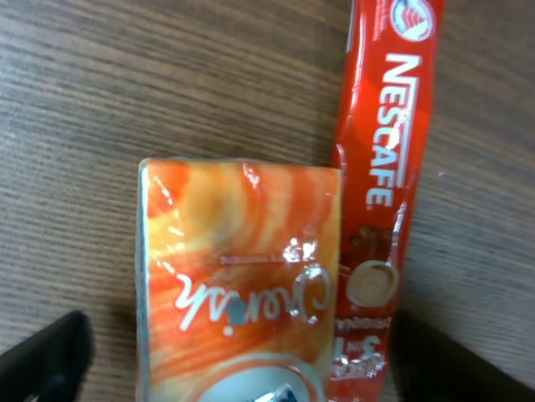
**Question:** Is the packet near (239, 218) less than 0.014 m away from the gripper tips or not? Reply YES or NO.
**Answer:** NO

